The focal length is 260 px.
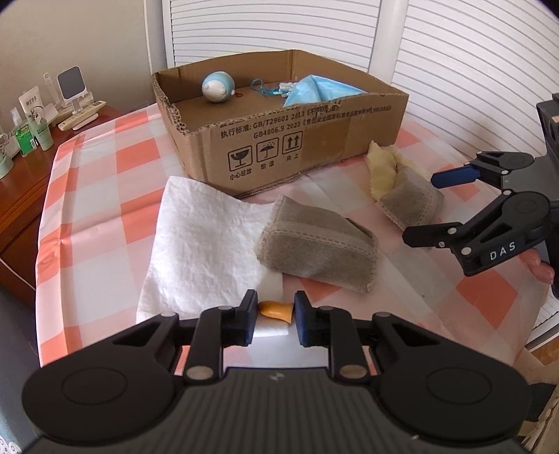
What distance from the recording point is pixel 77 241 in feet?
0.60

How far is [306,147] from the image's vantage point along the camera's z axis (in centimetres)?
22.2

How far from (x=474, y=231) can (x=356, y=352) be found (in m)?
0.14

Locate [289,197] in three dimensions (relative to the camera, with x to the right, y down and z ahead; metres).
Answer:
(0.010, -0.030, 0.212)

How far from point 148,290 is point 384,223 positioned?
0.19 m

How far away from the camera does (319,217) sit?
0.618 feet

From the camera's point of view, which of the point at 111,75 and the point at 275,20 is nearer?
the point at 275,20

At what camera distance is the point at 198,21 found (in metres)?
0.58

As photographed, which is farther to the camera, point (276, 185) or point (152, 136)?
point (152, 136)

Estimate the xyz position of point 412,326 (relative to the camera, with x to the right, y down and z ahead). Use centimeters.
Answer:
(4.7, 3.2, 7.8)

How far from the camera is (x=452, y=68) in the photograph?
318 millimetres

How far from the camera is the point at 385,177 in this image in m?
0.23

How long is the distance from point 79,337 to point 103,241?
86 millimetres

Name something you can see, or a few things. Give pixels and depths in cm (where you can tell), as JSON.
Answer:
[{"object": "blue plush toy", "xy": [218, 87], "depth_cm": 30.5}, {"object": "grey pouch", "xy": [318, 244], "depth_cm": 17.5}, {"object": "wooden nightstand", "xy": [21, 195]}, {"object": "blue cloth", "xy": [321, 89], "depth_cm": 27.7}, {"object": "cardboard box", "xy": [307, 139], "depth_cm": 21.7}, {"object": "white towel", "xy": [202, 251], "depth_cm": 16.9}]

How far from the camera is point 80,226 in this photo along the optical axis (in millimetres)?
194

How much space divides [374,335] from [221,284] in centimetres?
10.8

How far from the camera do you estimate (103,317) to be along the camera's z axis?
149 millimetres
